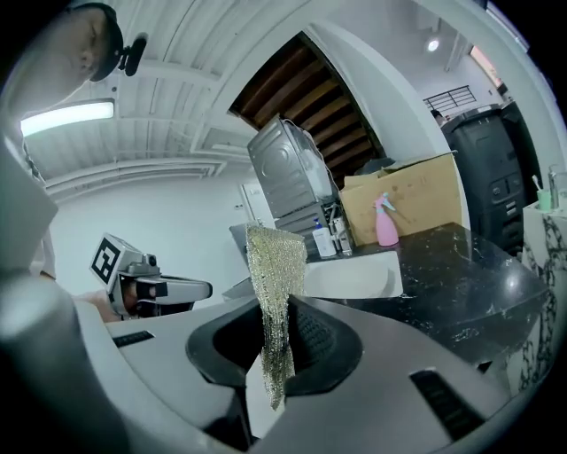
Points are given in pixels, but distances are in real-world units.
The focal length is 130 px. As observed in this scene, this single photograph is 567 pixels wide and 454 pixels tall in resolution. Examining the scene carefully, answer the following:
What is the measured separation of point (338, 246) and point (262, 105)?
2.010 m

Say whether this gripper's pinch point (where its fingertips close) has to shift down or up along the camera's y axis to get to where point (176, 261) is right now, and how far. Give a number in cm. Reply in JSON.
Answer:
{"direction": "down", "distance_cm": 48.4}

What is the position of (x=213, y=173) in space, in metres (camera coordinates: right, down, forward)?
(-1.374, -1.056, 2.411)

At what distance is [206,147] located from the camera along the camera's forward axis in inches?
74.13

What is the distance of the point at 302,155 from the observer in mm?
1019

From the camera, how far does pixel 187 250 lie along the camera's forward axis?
1.863m

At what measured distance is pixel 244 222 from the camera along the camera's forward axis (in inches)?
107.16

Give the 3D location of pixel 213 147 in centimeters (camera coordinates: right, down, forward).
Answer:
(-106.8, -122.0, 177.8)

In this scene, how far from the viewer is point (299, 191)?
1.045 metres

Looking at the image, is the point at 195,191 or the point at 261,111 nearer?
the point at 261,111

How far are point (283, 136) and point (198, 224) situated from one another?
1.937m

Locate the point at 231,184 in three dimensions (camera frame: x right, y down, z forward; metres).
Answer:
(-1.080, -0.889, 2.722)

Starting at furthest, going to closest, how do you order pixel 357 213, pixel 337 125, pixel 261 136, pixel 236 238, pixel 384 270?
1. pixel 236 238
2. pixel 337 125
3. pixel 261 136
4. pixel 357 213
5. pixel 384 270

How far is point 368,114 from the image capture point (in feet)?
4.769

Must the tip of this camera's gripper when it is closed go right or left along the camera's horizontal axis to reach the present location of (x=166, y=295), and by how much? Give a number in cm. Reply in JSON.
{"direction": "left", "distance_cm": 13.4}

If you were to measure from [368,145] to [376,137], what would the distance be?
0.242m

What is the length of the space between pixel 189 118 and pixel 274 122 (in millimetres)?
1374

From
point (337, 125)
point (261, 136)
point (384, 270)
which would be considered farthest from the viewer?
point (337, 125)

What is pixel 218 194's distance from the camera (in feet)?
8.084

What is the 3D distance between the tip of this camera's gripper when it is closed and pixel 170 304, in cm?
13.9

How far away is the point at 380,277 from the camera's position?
1.124 ft

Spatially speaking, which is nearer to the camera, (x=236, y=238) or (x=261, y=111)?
(x=261, y=111)

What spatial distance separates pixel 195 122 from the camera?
1410 millimetres

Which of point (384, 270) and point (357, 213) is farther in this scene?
point (357, 213)

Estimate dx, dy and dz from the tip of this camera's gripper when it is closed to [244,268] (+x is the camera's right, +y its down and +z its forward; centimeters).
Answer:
(-69.3, 74.5, 232.7)

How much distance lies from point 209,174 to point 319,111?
7.162 feet

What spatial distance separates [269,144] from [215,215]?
1.751 metres
